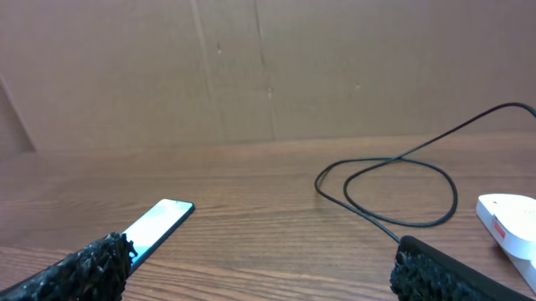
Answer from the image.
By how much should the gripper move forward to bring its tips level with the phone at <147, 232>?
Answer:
Roughly 24.0 cm
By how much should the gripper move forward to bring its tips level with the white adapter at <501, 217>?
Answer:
Roughly 15.0 cm
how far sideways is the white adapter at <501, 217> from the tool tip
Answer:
23.9 cm to the right
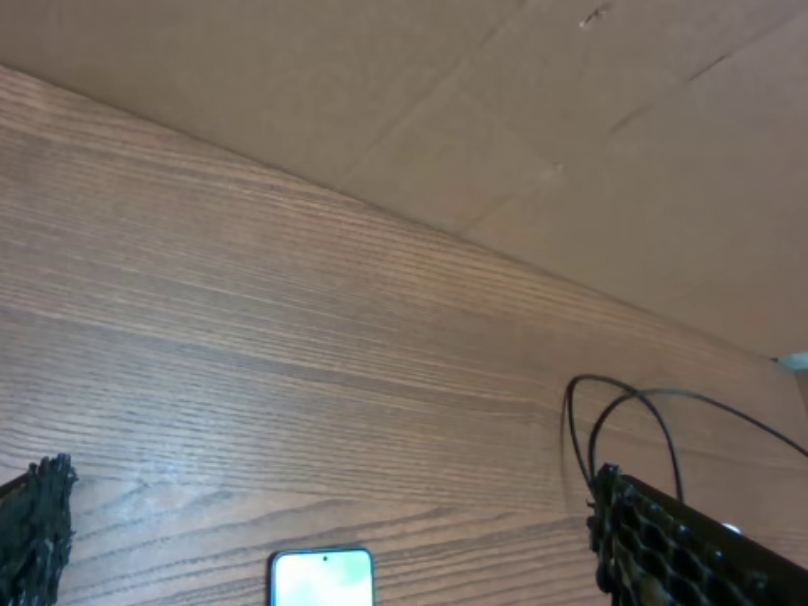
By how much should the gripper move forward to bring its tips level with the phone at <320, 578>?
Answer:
Roughly 16.7 cm
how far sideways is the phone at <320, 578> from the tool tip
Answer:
1.1 cm to the left
